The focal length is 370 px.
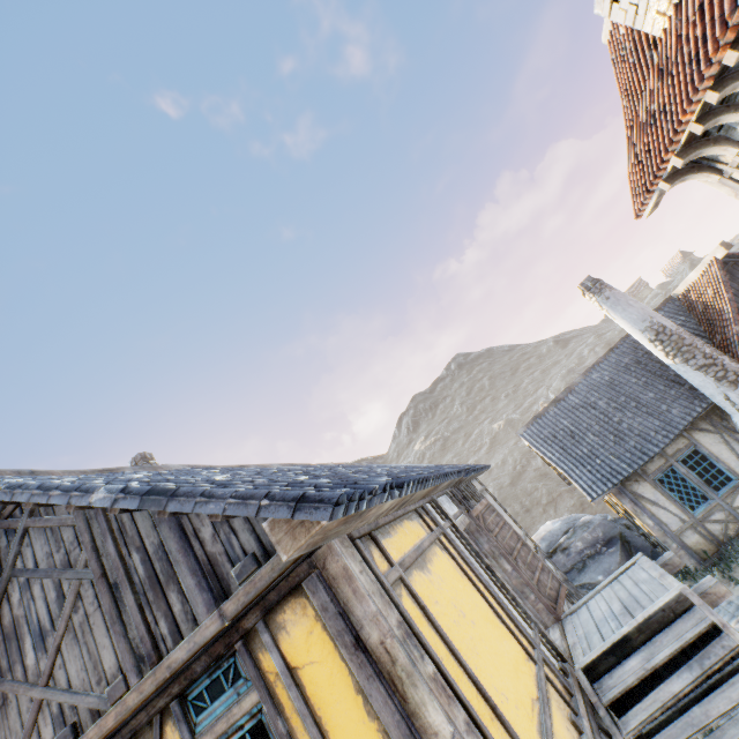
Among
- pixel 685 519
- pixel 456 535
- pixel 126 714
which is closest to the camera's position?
pixel 126 714

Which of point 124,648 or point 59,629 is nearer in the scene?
point 124,648

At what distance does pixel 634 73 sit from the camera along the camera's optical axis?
19.6 feet

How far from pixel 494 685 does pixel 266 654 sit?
1.99 meters

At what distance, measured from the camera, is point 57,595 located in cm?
348

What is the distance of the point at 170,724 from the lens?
10.0 ft

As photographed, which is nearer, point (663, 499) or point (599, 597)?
point (599, 597)

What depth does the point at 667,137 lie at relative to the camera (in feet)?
15.9

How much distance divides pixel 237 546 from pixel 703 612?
5361 mm

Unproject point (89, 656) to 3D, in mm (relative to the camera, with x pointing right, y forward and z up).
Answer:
(-2418, 3191, -2478)

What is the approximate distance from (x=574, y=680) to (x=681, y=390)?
1052 centimetres

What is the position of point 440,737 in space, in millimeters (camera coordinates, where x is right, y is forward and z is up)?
(461, 2400, -2389)

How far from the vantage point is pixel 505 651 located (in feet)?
12.8

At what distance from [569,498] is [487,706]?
42.7 m

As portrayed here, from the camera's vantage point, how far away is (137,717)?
10.3ft

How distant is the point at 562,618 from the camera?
632cm

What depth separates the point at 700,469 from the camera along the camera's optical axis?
1093 centimetres

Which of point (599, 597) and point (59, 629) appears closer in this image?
point (59, 629)

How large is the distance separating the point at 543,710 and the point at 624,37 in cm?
969

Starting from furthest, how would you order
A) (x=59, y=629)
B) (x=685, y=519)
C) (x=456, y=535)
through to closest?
(x=685, y=519) > (x=456, y=535) > (x=59, y=629)

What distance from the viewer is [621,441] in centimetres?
1184

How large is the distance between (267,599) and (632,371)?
47.6 feet

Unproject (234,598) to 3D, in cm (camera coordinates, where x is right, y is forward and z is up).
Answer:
(-101, 277, -172)
